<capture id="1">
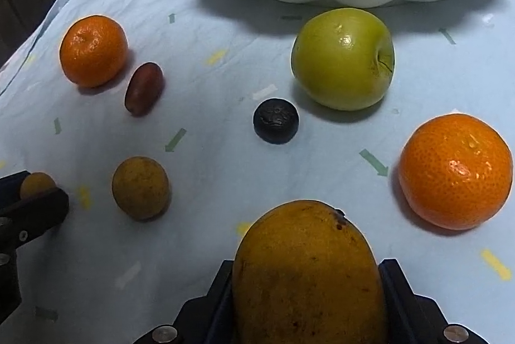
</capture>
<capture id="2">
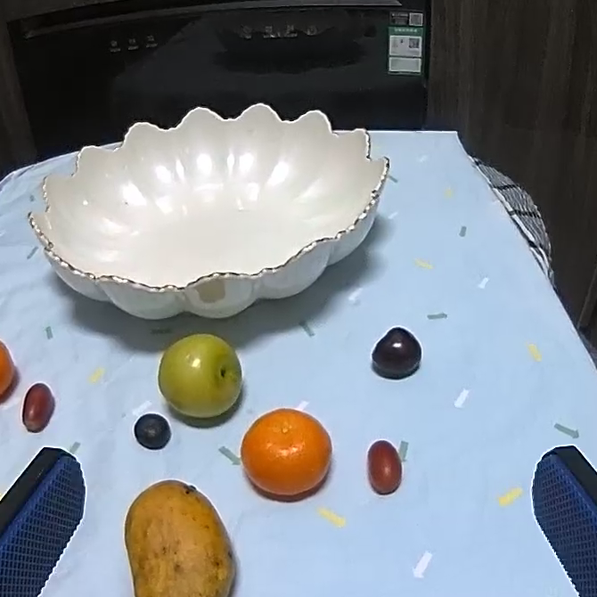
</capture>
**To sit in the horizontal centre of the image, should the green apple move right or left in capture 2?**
Right

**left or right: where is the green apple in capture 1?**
Right

